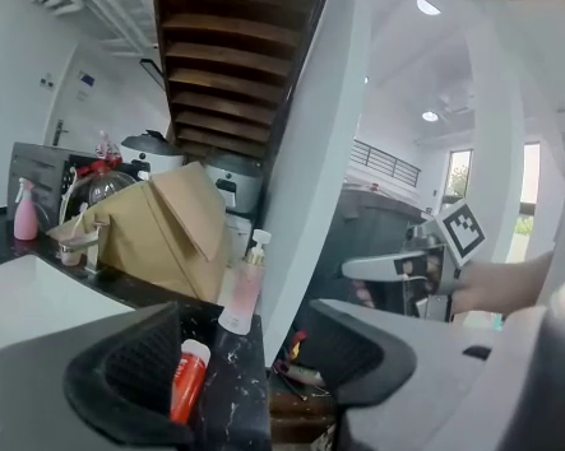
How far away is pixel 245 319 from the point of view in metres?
0.427

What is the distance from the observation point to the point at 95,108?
5.267 ft

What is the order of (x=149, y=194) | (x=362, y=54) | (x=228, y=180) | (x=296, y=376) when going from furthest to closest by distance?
(x=228, y=180) → (x=296, y=376) → (x=362, y=54) → (x=149, y=194)

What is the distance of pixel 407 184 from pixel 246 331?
6147 mm

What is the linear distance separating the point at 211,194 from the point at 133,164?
829 mm

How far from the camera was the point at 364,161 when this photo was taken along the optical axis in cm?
511.0

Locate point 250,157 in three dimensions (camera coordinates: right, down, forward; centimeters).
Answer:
(-41.1, -91.8, 245.0)

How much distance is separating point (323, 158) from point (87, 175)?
982 mm

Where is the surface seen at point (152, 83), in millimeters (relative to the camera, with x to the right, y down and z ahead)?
(-2234, -2565, 2403)

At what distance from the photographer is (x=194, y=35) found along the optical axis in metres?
1.078

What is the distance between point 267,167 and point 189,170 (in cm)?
197.5

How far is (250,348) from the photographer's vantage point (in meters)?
0.399

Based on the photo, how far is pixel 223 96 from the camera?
1.738 meters

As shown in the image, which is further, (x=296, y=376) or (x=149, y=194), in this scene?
(x=296, y=376)

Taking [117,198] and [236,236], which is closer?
[117,198]

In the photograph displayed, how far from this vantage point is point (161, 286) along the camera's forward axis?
48.0 centimetres

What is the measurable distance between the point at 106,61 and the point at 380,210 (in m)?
3.587

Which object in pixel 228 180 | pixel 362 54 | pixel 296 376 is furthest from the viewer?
pixel 228 180

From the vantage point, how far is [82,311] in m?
0.274

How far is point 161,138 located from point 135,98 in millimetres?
2460

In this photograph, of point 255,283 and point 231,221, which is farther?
point 231,221

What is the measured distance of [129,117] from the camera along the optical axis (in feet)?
7.844

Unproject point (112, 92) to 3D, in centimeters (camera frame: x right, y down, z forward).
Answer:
(-247.7, -202.1, 179.3)
